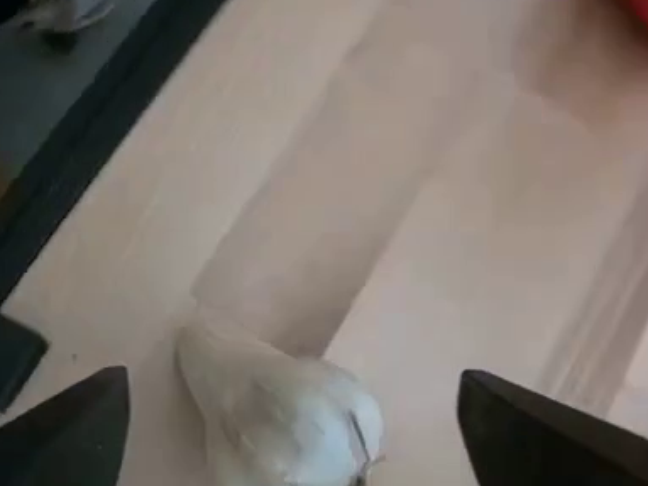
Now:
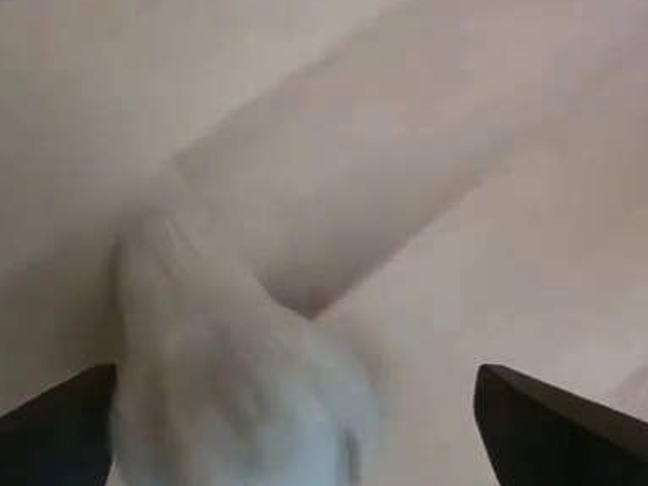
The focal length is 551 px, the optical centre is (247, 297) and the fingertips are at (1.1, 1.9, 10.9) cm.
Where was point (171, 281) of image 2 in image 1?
[214, 365]
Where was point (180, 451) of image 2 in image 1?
[250, 456]
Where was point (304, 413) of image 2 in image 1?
[317, 409]
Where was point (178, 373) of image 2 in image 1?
[237, 415]
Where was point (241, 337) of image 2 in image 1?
[264, 379]
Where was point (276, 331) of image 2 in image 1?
[286, 368]
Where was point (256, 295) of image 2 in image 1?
[269, 351]
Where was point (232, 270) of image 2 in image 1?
[249, 342]
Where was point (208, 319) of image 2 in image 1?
[244, 378]
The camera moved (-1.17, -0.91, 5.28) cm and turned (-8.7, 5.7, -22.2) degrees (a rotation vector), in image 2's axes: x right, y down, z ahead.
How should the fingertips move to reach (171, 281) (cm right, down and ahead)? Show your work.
Match in image 1: (214, 365)
Lens distortion: small, but there's too little parallax to triangulate reliably
Depth by eye ≈ 11.0 cm
Right of the camera = (x - centre x) · depth / focal length = (171 - 247) · 11.0 / 551 = -1.5 cm
Down from the camera = (y - centre y) · depth / focal length = (281 - 297) · 11.0 / 551 = -0.3 cm
From the fingertips = (right, down, depth) - fingertips = (-1.5, -0.3, 11.0) - (1.1, 1.9, 10.9) = (-2.6, -2.2, 0.1) cm
Is that point where the fingertips would close? no
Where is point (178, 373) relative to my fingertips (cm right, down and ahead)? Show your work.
Match in image 1: (237, 415)
Lens distortion: small
Without the rotation = (237, 415) rotated by (8.7, -5.7, 22.2) degrees = (156, 310)
Parallax in y = 310 - 373 = -63 px
Pixels from centre = 310 - 297 = 13 px
Depth = (focal length · move down - pixels from centre · move ahead) / parallax = (551 · (-0.91) - 13 · 5.28) / (-63) = (-501.41 - 68.64) / (-63) = -570.05 / (-63) = 9.0 cm
Right of the camera = (x - centre x) · depth / focal length = (178 - 247) · 9.0 / 551 = -1.1 cm
Down from the camera = (y - centre y) · depth / focal length = (373 - 297) · 9.0 / 551 = 1.2 cm
From the fingertips = (right, down, depth) - fingertips = (-1.1, 1.2, 9.0) - (1.1, 1.9, 10.9) = (-2.2, -0.7, -1.9) cm
Is that point where the fingertips would close? maybe
